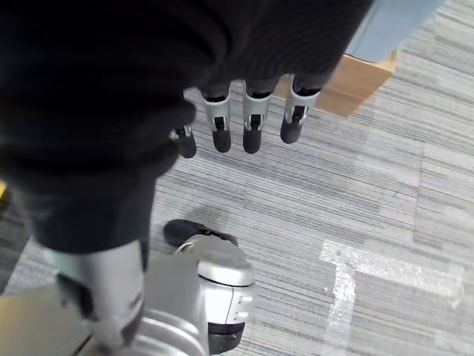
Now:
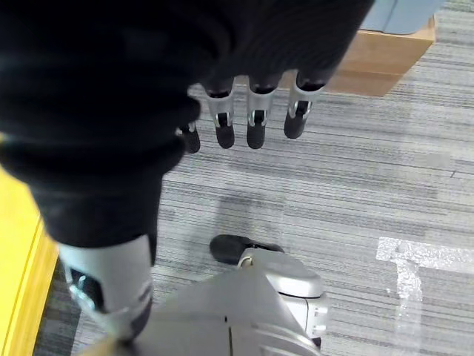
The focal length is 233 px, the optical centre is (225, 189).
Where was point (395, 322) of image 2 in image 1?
[328, 319]
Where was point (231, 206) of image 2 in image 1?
[195, 193]
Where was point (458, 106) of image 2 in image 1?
[408, 137]
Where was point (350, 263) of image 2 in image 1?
[296, 260]
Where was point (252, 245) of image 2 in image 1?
[206, 232]
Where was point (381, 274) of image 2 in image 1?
[321, 274]
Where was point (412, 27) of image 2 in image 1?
[377, 57]
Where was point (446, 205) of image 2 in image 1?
[386, 220]
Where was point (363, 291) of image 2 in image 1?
[303, 287]
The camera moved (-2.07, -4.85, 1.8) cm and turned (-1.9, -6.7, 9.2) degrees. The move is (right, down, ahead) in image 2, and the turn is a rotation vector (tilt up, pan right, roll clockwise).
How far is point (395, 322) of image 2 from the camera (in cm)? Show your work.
Same point in image 1: (328, 319)
Lens distortion: small
With the camera's turn undone = (328, 319) rotated by (1.9, 6.7, -9.2) degrees = (381, 296)
Shift in y = 296 - 322 = -26 px
Pixels from centre = 296 - 189 = 107 px
Depth = (focal length · move down - pixels from centre · move ahead) / shift = (233 · (-4.85) - 107 · 1.8) / (-26) = (-1130.05 - 192.6) / (-26) = -1322.65 / (-26) = 50.9 cm
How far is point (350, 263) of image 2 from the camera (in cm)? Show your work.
Same point in image 1: (296, 260)
Lens distortion: small
With the camera's turn undone = (296, 260) rotated by (1.9, 6.7, -9.2) degrees = (337, 240)
Shift in y = 240 - 263 = -23 px
Pixels from centre = 240 - 189 = 51 px
Depth = (focal length · move down - pixels from centre · move ahead) / shift = (233 · (-4.85) - 51 · 1.8) / (-23) = (-1130.05 - 91.8) / (-23) = -1221.85 / (-23) = 53.1 cm
